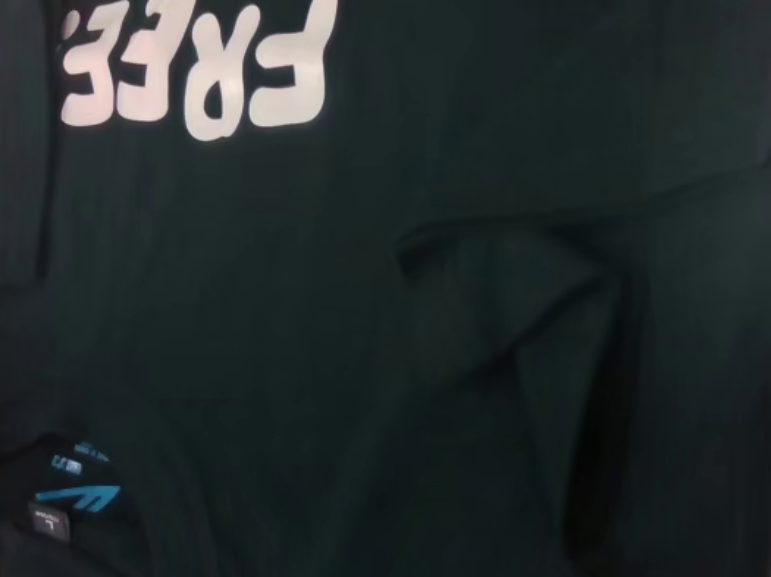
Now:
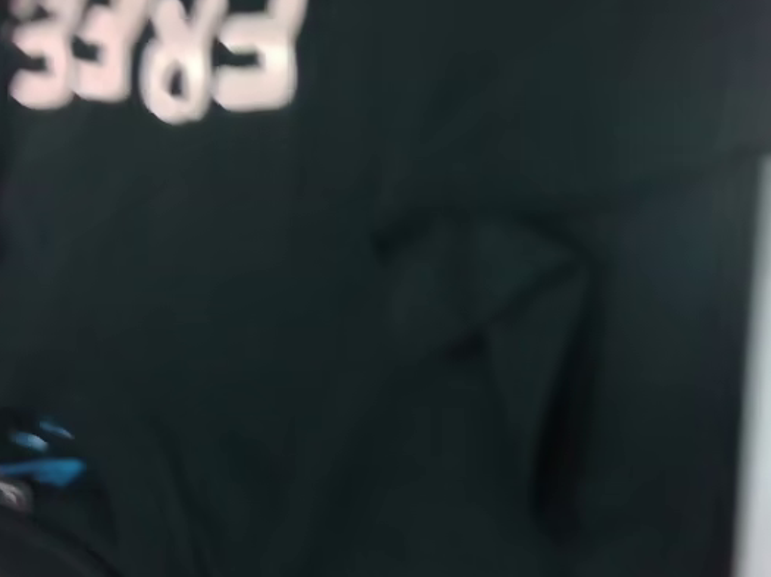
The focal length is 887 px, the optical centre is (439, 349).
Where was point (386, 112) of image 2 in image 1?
[415, 125]
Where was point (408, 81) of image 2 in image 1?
[438, 93]
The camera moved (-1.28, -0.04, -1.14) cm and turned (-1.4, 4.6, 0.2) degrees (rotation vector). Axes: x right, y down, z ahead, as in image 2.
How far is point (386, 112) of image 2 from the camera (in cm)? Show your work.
Match in image 1: (415, 125)
Lens distortion: small
Without the rotation = (415, 125) rotated by (1.4, -4.6, -0.2) degrees = (342, 101)
Shift in x = 342 - 386 = -44 px
Pixels from centre = 342 - 439 = -97 px
Depth = (focal length * move right - pixels from centre * move ahead) / shift = (887 * (-1.28) - (-97) * (-1.14)) / (-44) = (-1135.36 - 110.58) / (-44) = -1245.94 / (-44) = 28.3 cm
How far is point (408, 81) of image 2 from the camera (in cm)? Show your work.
Match in image 1: (438, 93)
Lens distortion: small
Without the rotation = (438, 93) rotated by (1.4, -4.6, -0.2) degrees = (365, 69)
Shift in x = 365 - 408 = -43 px
Pixels from centre = 365 - 439 = -74 px
Depth = (focal length * move right - pixels from centre * move ahead) / shift = (887 * (-1.28) - (-74) * (-1.14)) / (-43) = (-1135.36 - 84.36) / (-43) = -1219.72 / (-43) = 28.4 cm
